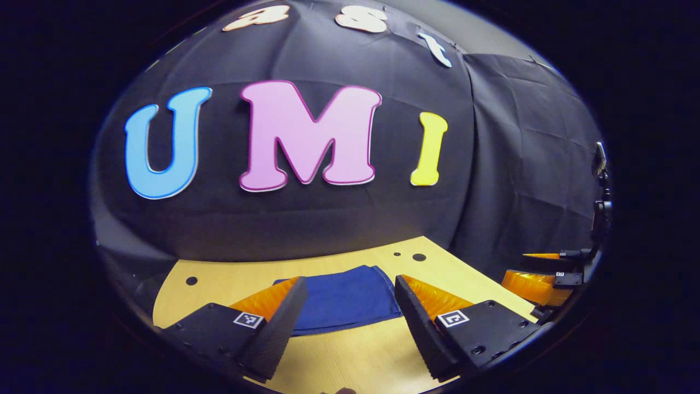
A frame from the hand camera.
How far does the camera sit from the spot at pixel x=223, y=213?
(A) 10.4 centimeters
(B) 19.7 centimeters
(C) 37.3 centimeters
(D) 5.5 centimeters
C
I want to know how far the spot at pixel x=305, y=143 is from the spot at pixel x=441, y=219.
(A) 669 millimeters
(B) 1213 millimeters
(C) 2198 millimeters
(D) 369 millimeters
A
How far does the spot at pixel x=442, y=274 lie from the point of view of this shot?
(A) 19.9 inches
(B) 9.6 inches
A
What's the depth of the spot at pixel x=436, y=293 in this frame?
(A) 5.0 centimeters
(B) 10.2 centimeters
B
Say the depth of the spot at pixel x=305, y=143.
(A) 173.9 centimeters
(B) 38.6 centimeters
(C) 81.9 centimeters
B
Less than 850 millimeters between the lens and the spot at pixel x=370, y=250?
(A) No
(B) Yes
B
